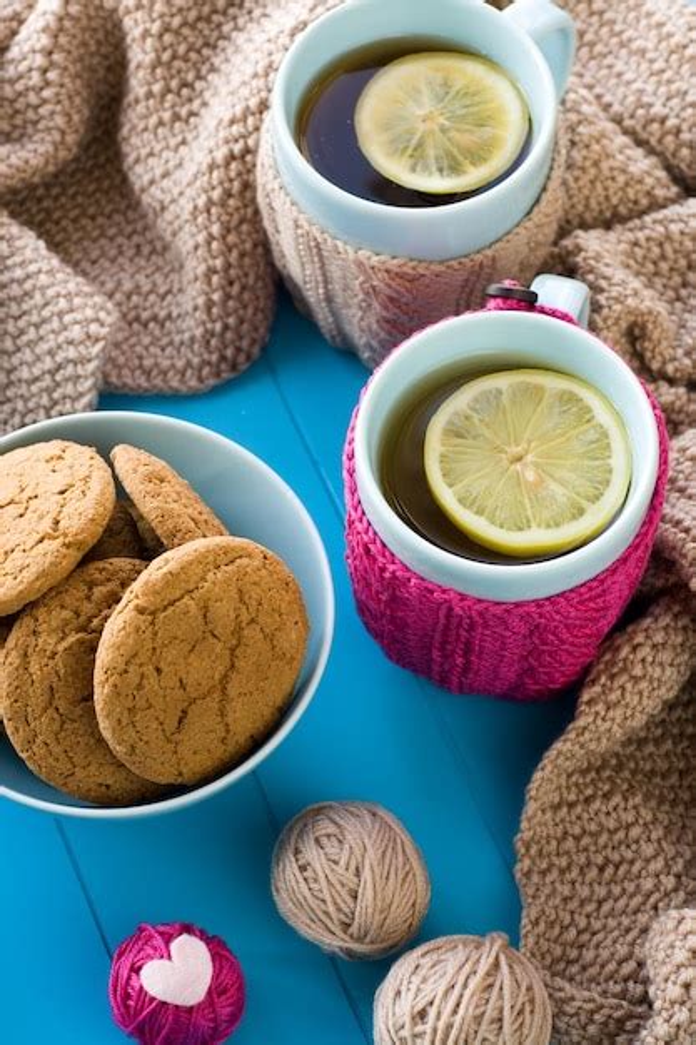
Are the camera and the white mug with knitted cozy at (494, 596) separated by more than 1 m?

No

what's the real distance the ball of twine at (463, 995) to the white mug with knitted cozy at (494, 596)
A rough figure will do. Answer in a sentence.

The segment joining the ball of twine at (463, 995) and the white mug with knitted cozy at (494, 596) has a length of 0.12 m.

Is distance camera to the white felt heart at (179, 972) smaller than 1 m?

Yes

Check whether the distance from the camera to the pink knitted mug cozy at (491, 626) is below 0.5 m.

No

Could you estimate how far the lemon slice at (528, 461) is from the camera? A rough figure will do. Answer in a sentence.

The lemon slice at (528, 461) lies at roughly 0.68 m from the camera.

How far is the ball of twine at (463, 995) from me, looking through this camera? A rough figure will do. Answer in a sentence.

Along the camera's viewing axis, the ball of twine at (463, 995) is 0.67 m out.

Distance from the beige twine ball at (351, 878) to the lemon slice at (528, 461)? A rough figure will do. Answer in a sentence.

The real-world distance between the lemon slice at (528, 461) and the beige twine ball at (351, 878) is approximately 0.13 m.

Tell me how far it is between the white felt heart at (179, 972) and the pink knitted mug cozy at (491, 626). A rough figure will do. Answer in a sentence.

distance from the white felt heart at (179, 972) to the pink knitted mug cozy at (491, 626) is roughly 0.14 m

